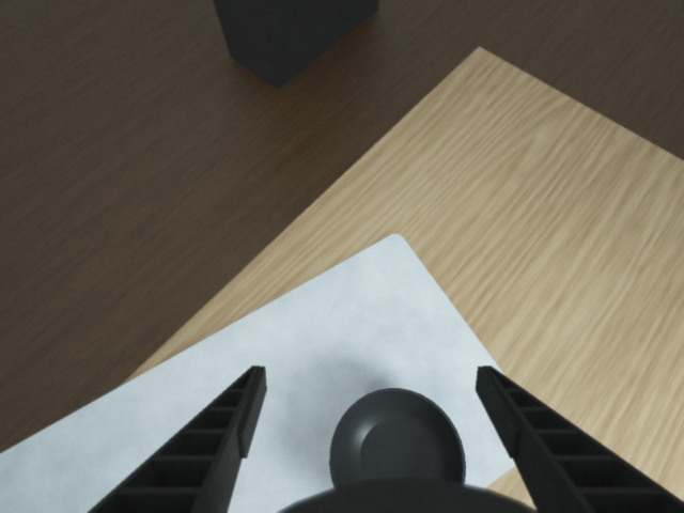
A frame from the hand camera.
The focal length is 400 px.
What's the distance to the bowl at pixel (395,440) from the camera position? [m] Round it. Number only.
0.39
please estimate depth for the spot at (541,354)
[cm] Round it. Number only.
43
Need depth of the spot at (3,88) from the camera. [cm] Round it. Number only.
170
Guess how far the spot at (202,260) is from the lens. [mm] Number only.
1379
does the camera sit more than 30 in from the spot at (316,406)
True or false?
false
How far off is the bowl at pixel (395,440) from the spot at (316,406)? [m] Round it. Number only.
0.09
